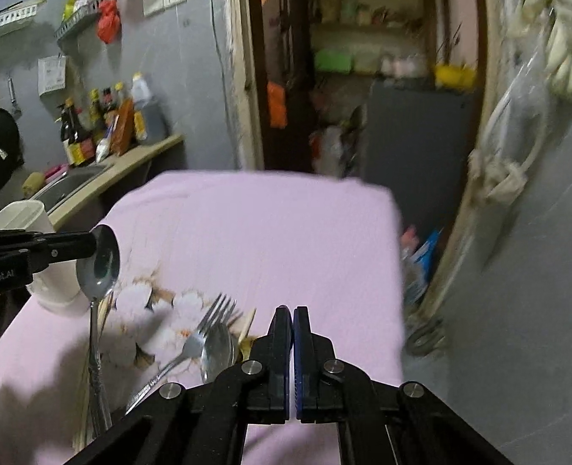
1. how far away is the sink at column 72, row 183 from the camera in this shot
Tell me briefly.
Somewhere near 0.691 m.
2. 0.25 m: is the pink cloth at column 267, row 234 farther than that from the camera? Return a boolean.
True
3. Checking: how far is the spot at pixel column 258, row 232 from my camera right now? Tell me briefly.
Close to 0.329 m.
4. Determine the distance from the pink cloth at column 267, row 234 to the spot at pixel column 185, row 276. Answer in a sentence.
My estimate is 0.113 m.
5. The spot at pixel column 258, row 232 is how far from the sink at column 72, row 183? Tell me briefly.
approx 0.835 m
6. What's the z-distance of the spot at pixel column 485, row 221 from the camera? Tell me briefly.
0.630 m or so.
